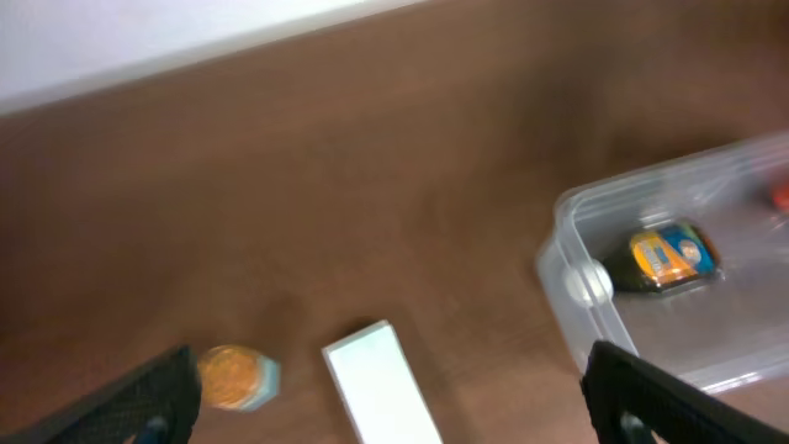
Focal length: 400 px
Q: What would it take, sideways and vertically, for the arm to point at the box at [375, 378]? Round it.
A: left: 1 cm, down: 16 cm
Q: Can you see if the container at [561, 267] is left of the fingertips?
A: nope
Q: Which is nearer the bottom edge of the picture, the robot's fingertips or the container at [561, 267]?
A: the robot's fingertips
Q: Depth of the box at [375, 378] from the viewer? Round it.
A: 29 cm
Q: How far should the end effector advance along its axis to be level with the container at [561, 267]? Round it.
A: 17 cm
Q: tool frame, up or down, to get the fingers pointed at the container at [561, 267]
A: down
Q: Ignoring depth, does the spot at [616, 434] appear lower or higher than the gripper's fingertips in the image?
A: lower
